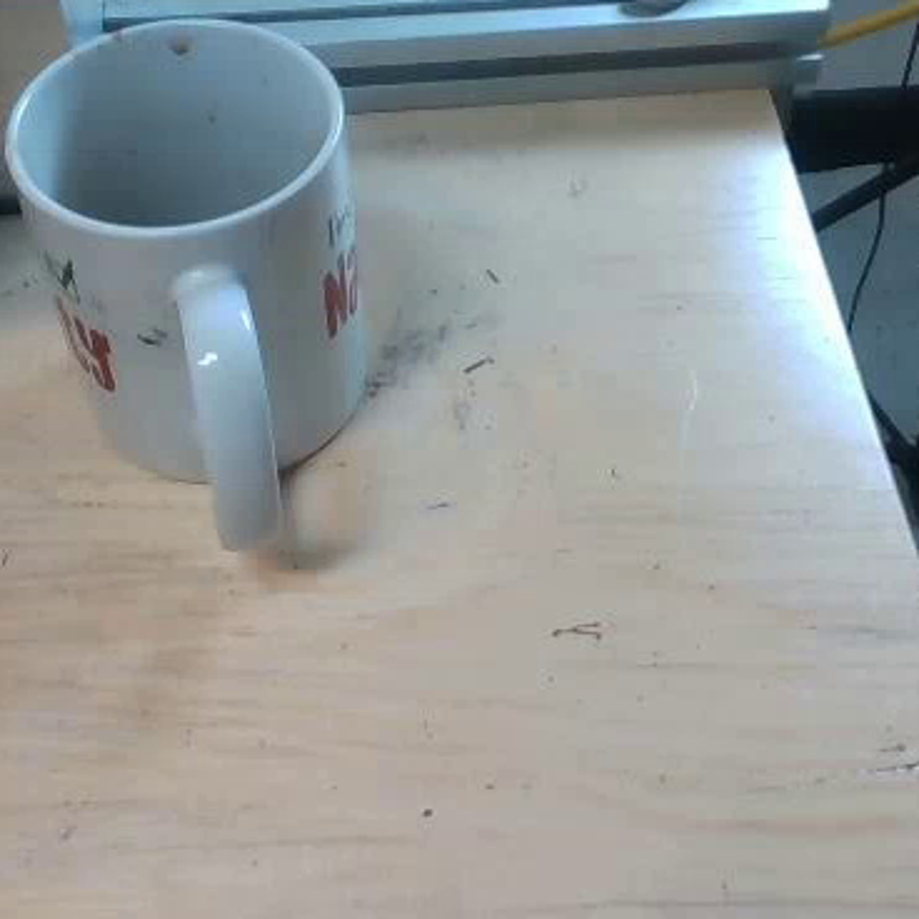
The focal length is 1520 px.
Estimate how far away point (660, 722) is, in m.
0.371
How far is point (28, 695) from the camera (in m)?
0.383
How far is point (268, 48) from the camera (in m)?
0.403
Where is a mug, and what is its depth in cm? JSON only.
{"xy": [181, 245], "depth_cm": 35.8}
